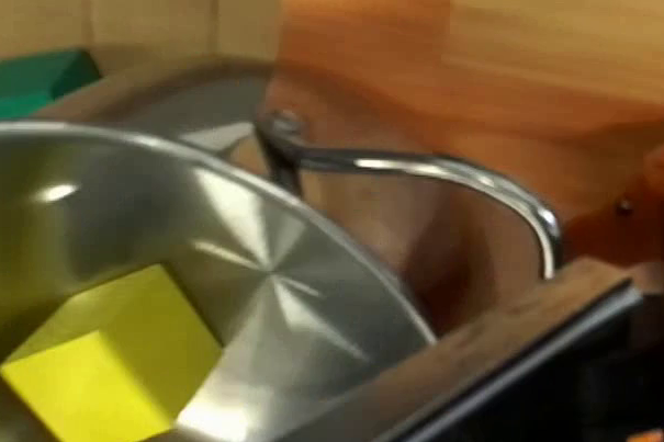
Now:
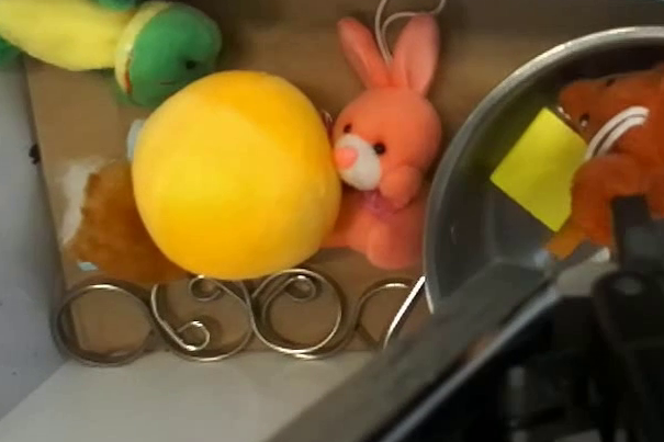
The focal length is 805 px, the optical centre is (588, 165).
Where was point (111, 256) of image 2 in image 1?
out of view
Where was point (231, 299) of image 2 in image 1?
out of view
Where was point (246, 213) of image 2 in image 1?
out of view
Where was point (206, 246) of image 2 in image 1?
out of view
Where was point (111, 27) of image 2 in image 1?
out of view
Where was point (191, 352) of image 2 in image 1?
out of view
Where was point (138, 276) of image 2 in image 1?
out of view
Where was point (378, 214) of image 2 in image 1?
out of view
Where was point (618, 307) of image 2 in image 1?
on the gripper
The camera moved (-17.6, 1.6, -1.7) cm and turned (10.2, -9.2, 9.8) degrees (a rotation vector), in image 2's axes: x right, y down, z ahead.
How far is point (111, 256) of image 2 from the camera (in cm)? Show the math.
Match in image 1: out of view, so can't triangulate
Depth by eye: about 27.5 cm
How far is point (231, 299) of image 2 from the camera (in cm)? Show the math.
Match in image 1: out of view, so can't triangulate
Depth by eye: about 30.8 cm
